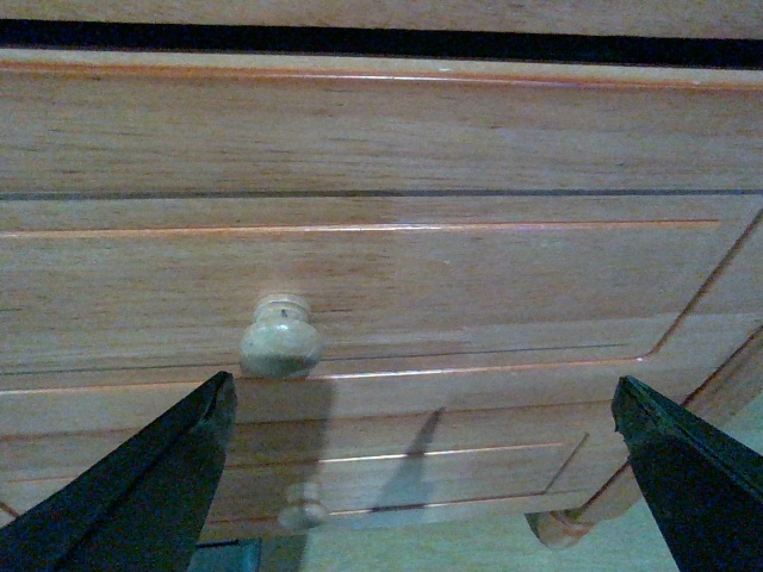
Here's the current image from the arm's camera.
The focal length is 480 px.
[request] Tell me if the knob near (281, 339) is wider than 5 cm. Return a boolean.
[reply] false
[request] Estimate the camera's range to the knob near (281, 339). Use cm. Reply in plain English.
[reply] In camera coordinates, the knob near (281, 339) has a depth of 13.1 cm.
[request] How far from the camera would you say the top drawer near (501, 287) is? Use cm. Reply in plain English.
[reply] The z-distance from the camera to the top drawer near (501, 287) is 14.6 cm.
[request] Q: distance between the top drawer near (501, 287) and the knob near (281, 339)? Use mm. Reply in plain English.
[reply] A string stretched from the top drawer near (501, 287) to the knob near (281, 339) would measure 67 mm.
